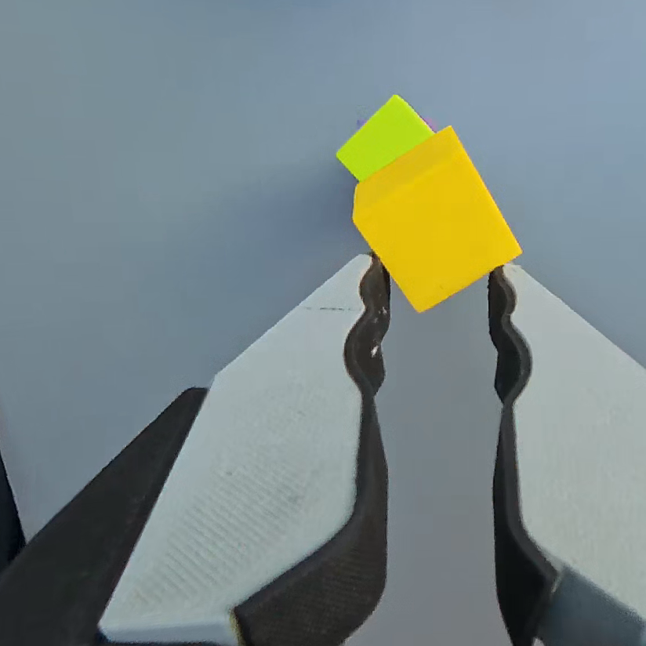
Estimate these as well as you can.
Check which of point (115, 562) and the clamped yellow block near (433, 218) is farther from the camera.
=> the clamped yellow block near (433, 218)
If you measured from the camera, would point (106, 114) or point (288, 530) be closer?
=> point (288, 530)
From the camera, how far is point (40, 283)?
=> 0.319 metres
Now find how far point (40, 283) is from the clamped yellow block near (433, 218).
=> 0.247 metres
